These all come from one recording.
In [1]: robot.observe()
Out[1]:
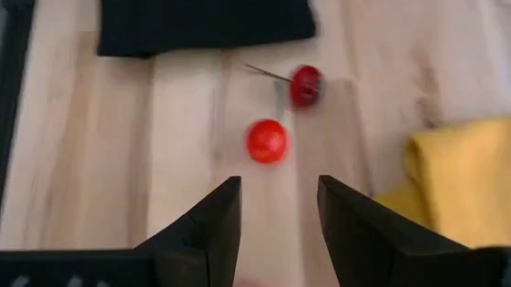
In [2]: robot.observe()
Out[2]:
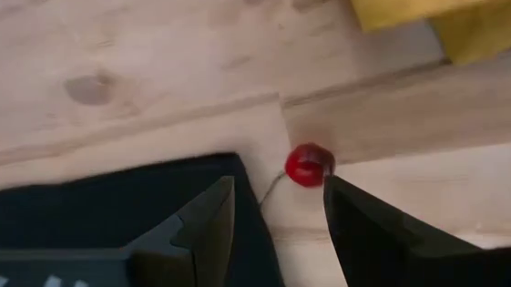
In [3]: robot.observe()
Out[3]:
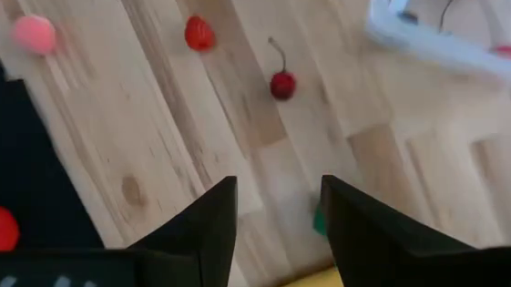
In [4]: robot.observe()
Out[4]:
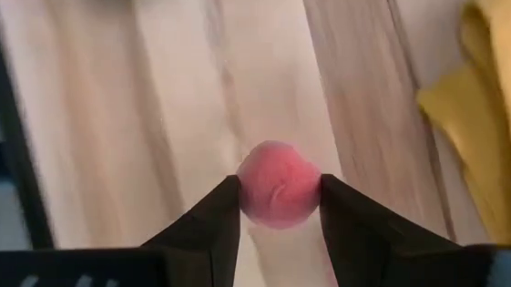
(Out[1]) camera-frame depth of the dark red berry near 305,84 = 165 mm
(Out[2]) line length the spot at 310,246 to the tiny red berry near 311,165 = 67 mm
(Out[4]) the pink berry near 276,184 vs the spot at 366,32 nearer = the pink berry near 276,184
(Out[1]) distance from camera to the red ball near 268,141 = 163 mm
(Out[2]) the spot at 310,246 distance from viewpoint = 177 mm
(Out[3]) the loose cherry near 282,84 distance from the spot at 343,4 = 82 mm
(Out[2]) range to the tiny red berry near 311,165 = 135 mm
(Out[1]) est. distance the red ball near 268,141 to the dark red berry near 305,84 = 39 mm
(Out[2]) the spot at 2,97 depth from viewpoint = 174 mm
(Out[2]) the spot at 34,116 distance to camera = 176 mm
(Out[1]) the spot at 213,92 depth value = 187 mm
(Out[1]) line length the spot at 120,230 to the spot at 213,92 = 100 mm
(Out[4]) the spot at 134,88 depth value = 166 mm
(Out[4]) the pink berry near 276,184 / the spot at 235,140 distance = 62 mm
